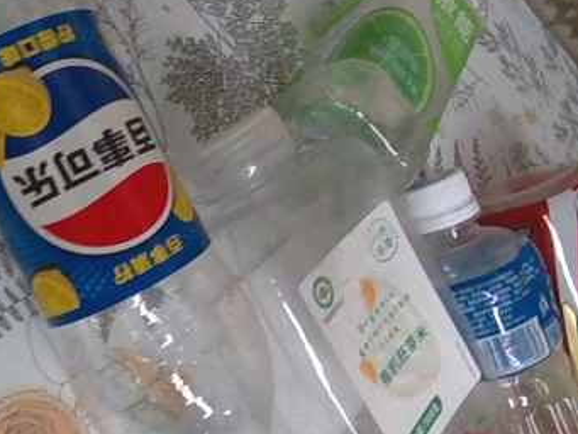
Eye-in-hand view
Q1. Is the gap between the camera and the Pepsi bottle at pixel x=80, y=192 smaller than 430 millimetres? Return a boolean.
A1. True

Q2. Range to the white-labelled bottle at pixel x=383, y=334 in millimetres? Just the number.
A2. 249

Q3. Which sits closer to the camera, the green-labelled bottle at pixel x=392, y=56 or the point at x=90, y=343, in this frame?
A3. point at x=90, y=343

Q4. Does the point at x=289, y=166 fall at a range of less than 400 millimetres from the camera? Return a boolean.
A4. True

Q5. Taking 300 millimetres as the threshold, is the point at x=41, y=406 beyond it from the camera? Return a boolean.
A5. False

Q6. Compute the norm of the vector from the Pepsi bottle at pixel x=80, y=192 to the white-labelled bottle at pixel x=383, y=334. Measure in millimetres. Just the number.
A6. 129

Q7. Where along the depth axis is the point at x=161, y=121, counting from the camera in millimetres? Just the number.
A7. 263

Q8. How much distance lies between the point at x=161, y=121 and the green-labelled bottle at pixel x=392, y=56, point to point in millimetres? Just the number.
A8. 95

